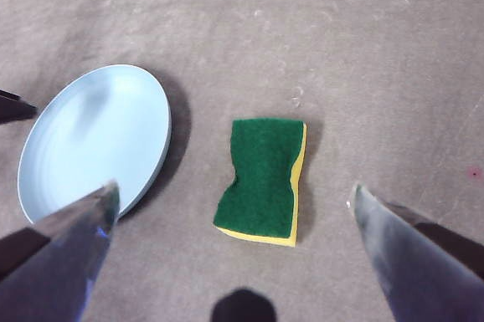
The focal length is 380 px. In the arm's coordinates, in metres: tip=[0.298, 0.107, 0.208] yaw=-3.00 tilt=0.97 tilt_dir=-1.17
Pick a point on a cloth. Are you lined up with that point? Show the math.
Cloth: at (260, 176)
Where the gripper would land if it went straight down: (325, 282)
Error right in the image ≈ -0.038 m
Error up in the image ≈ 0.077 m
Image right, in the arm's axes = (cos(yaw), sin(yaw)) = (cos(-3.00), sin(-3.00)) = (-0.990, -0.141)
Image up, in the arm's axes = (-sin(yaw), cos(yaw)) = (0.141, -0.990)
Move = error right · image right + error up · image up = -0.038 · (-0.990, -0.141) + 0.077 · (0.141, -0.990) = (0.048, -0.071) m
Target = tip + move = (0.298, 0.107) + (0.048, -0.071) = (0.346, 0.036) m
Length of the move = √(0.048² + (-0.071)²) = 0.086 m
Lined up (within 0.02 m)? 0.086 ≥ 0.02, so no
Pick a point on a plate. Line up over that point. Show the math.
Plate: at (98, 138)
Where the gripper would land if it went straight down: (325, 282)
Error right in the image ≈ -0.245 m
Error up in the image ≈ 0.165 m
Image right, in the arm's axes = (cos(yaw), sin(yaw)) = (cos(-3.00), sin(-3.00)) = (-0.990, -0.141)
Image up, in the arm's axes = (-sin(yaw), cos(yaw)) = (0.141, -0.990)
Move = error right · image right + error up · image up = -0.245 · (-0.990, -0.141) + 0.165 · (0.141, -0.990) = (0.266, -0.129) m
Target = tip + move = (0.298, 0.107) + (0.266, -0.129) = (0.564, -0.022) m
Length of the move = √(0.266² + (-0.129)²) = 0.296 m
Lined up before the move (within 0.02 m)? 0.296 ≥ 0.02, so no
